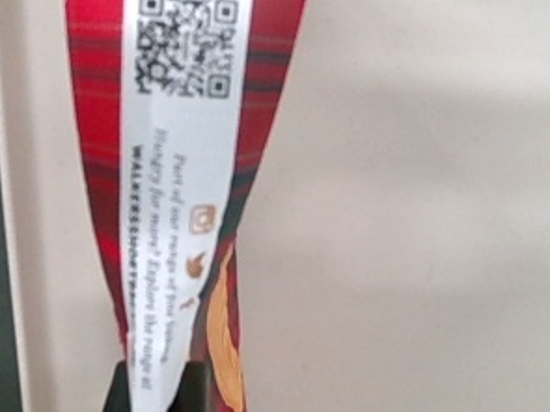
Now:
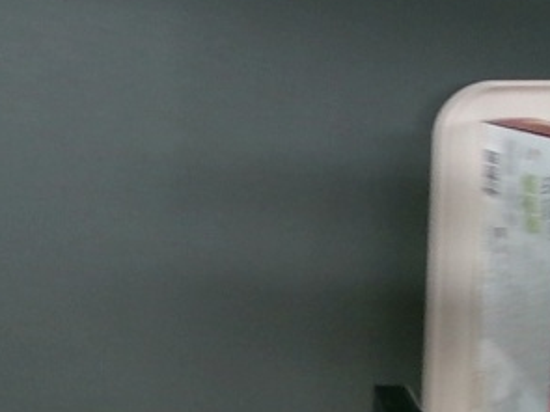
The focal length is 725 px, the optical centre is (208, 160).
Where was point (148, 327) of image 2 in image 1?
out of view
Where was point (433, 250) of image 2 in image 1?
[32, 186]
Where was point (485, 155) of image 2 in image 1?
hidden
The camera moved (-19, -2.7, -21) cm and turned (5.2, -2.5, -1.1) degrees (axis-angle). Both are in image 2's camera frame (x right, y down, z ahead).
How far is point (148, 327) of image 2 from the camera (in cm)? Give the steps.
Match in image 1: out of view, so can't triangulate
Depth by eye ≈ 45.5 cm
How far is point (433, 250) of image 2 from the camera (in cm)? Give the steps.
Match in image 1: (32, 186)
Lens distortion: small
Corrected for the turn = (32, 186) rotated by (-5.2, 2.5, 1.1) degrees = (63, 249)
Disparity in x = 63 - 433 = -370 px
Pixels from centre = 63 - 208 = -145 px
Depth = (focal length × move right - pixels from centre × move ahead) / disparity = (725 × (-19) - (-145) × (-21)) / (-370) = (-13775 - 3045) / (-370) = -16820 / (-370) = 45.5 cm
